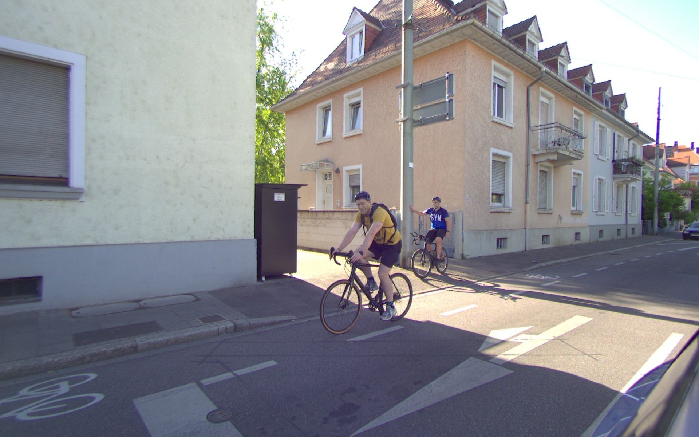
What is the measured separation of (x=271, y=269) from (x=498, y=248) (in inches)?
373

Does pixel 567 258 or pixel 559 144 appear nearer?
pixel 567 258

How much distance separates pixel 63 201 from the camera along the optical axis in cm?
529

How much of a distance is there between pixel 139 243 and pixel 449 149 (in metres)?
10.0

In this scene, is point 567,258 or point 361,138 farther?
point 361,138

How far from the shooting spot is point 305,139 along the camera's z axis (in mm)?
19393

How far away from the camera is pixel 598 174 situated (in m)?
21.0

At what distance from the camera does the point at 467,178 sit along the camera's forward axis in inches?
481

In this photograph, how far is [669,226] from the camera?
35.5 meters

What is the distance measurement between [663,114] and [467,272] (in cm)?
3339

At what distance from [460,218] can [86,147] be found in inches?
401

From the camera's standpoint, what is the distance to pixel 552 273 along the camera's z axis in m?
9.73

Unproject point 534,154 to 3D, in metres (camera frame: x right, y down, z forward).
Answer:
(8.15, -2.48, 15.54)

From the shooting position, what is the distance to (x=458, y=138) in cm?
1232

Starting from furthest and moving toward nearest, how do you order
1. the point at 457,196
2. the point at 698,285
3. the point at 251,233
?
the point at 457,196 > the point at 698,285 > the point at 251,233

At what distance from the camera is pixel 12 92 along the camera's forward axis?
502cm

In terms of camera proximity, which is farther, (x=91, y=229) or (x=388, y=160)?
(x=388, y=160)

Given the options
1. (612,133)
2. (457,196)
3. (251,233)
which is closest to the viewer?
(251,233)

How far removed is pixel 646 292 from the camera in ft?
23.8

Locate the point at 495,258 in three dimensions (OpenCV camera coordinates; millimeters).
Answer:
(4993, 1407, 11987)

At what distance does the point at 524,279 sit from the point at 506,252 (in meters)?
4.99

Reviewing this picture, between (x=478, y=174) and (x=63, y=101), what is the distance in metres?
11.5

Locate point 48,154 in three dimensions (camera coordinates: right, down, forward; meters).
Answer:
(-4.33, -0.84, 5.28)
